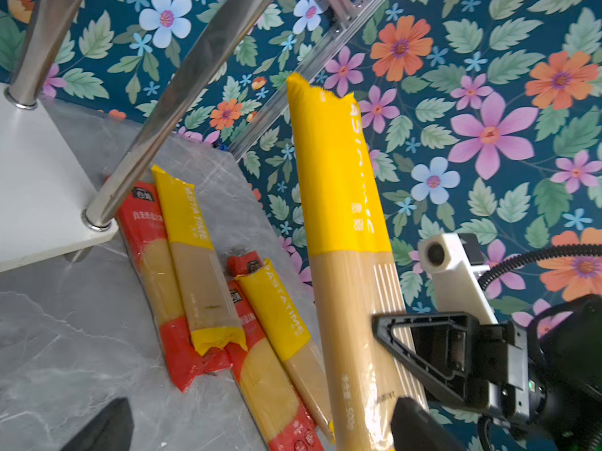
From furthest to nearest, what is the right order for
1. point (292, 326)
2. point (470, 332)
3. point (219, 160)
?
point (219, 160)
point (292, 326)
point (470, 332)

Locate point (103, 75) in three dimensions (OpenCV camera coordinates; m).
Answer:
(-0.334, -0.236, 0.498)

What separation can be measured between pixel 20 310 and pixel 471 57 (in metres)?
0.786

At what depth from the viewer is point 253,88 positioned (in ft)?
2.420

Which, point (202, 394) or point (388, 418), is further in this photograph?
point (202, 394)

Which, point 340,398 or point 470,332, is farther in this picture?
point 470,332

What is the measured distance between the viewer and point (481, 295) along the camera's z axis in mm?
284

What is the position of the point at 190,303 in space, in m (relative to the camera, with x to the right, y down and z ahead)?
(-0.143, 0.093, 0.379)

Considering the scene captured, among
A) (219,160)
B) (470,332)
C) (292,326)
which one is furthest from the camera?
(219,160)

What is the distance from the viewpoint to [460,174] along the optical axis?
0.650 m

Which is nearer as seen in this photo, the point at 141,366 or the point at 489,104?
the point at 141,366

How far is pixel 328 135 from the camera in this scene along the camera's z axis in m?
0.272

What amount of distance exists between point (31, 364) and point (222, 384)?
22.3cm

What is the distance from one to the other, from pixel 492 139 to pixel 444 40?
8.12 inches

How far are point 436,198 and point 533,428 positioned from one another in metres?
0.450

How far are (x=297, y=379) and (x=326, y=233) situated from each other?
0.321 m

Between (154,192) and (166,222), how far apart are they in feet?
0.209

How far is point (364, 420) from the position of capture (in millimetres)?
209

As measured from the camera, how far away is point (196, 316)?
1.219 ft

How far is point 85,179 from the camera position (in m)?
0.332

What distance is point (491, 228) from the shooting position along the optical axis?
0.629m

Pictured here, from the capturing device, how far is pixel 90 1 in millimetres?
411

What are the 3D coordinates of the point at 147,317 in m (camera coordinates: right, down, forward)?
(-0.197, 0.110, 0.371)
